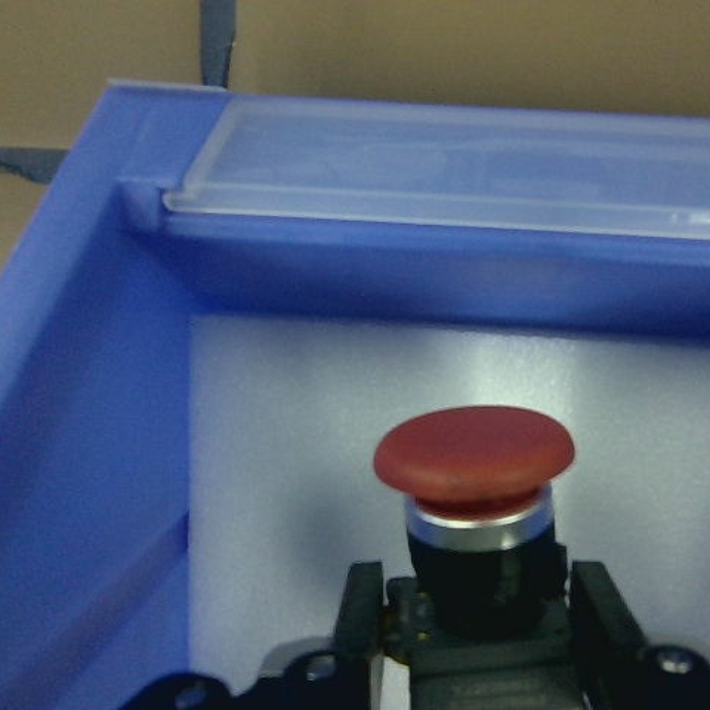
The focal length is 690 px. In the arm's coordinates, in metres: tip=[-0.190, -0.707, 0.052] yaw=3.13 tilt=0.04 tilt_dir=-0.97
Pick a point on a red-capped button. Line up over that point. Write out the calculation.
Red-capped button: pixel (468, 462)
Where the gripper would land: (476, 602)
Error right in the image ≈ -0.001 m
Error up in the image ≈ 0.039 m
Image right, in the arm's axes = (cos(yaw), sin(yaw)) = (cos(3.13), sin(3.13)) = (-1.000, 0.012)
Image up, in the arm's axes = (-sin(yaw), cos(yaw)) = (-0.012, -1.000)
Move = error right * image right + error up * image up = -0.001 * (-1.000, 0.012) + 0.039 * (-0.012, -1.000) = (0.001, -0.039) m
Target = tip + move = (-0.190, -0.707) + (0.001, -0.039) = (-0.189, -0.746) m
Distance to move = sqrt(0.001^2 + (-0.039)^2) = 0.039 m
Lined up before the move (within 0.02 m)? 0.039 >= 0.02, so no
